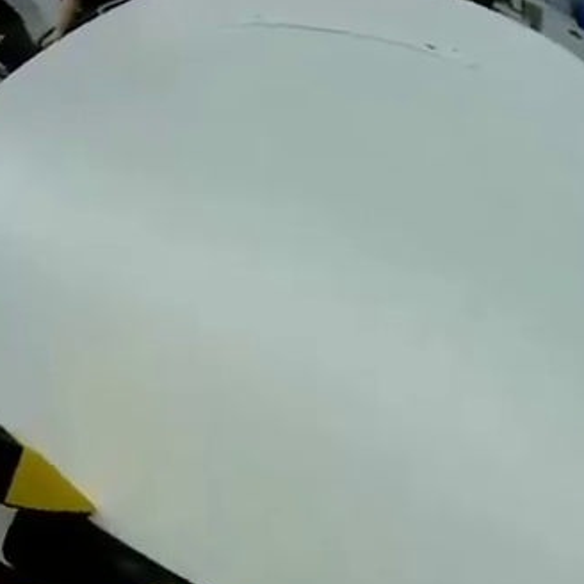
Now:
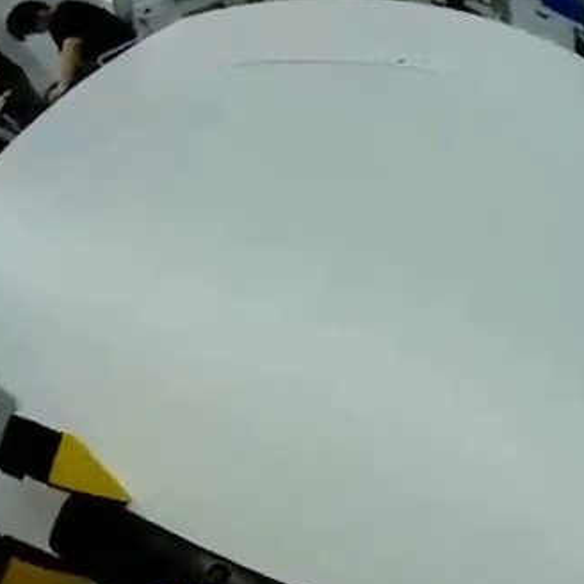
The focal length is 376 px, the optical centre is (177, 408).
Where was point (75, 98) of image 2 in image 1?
[69, 47]
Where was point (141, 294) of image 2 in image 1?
[119, 278]
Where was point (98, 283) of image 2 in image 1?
[71, 259]
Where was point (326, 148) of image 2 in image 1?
[348, 134]
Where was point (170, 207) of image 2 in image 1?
[161, 176]
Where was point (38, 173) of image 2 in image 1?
[18, 124]
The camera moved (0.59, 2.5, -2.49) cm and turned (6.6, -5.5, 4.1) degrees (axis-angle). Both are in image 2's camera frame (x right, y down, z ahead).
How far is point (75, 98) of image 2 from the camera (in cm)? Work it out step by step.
Match in image 1: (69, 47)
Lens distortion: too large to triangulate
Estimated depth ≈ 50.8 cm
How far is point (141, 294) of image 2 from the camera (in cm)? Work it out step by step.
Match in image 1: (119, 278)
Lens distortion: too large to triangulate
Estimated depth ≈ 22.2 cm
